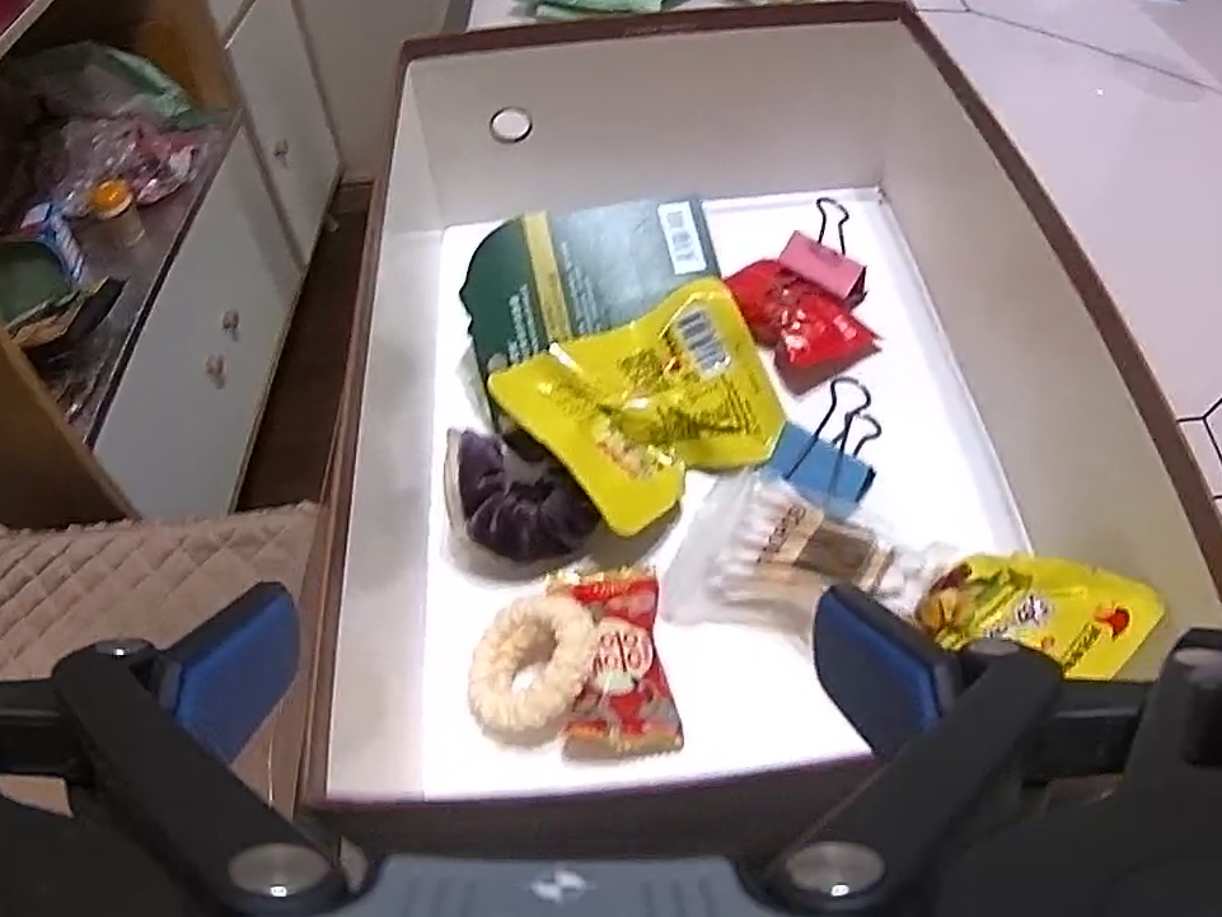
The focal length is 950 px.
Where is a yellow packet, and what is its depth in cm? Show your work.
Pixel: (628, 405)
Edges: (605, 332), (683, 489)
Span in pixels = sqrt((683 - 605)**2 + (489 - 332)**2) = 175 px
Real span ~ 7.1 cm
Distance = focal length * real span / span in pixels = 950 * 7.1 / 175 = 38.5 cm
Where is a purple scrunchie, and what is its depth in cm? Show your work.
Pixel: (523, 509)
Edges: (456, 481), (592, 533)
Span in pixels = sqrt((592 - 456)**2 + (533 - 481)**2) = 146 px
Real span ~ 5.4 cm
Distance = focal length * real span / span in pixels = 950 * 5.4 / 146 = 35.1 cm
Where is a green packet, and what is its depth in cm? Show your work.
Pixel: (544, 279)
Edges: (470, 325), (698, 201)
Span in pixels = sqrt((698 - 470)**2 + (325 - 201)**2) = 260 px
Real span ~ 11.3 cm
Distance = focal length * real span / span in pixels = 950 * 11.3 / 260 = 41.3 cm
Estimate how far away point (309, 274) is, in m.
1.52
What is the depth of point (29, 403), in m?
0.75
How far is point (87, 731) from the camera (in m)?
0.08
